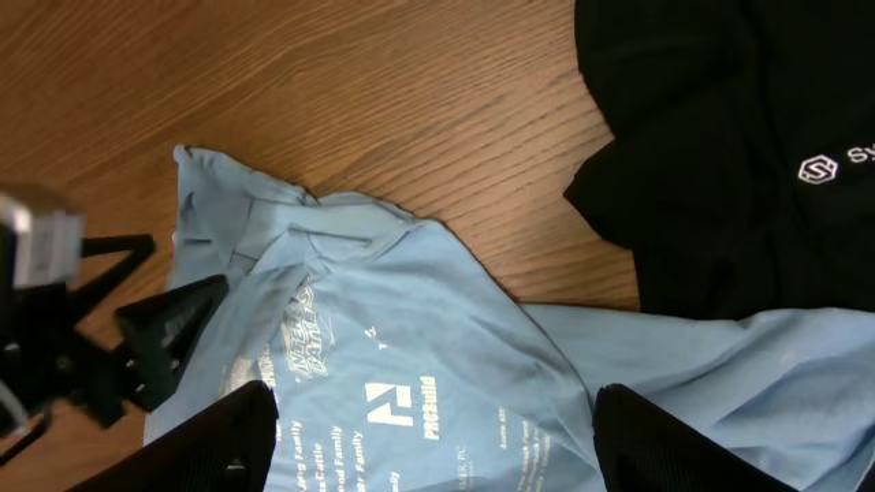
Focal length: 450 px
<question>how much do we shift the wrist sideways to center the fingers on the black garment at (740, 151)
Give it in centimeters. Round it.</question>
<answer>18 centimeters to the right</answer>
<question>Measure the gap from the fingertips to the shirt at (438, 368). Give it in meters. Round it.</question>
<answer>roughly 0.28 meters</answer>
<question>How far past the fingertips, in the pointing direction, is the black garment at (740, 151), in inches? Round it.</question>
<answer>roughly 7 inches</answer>
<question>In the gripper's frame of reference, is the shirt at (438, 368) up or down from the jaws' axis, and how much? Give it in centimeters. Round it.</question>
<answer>18 centimeters down</answer>
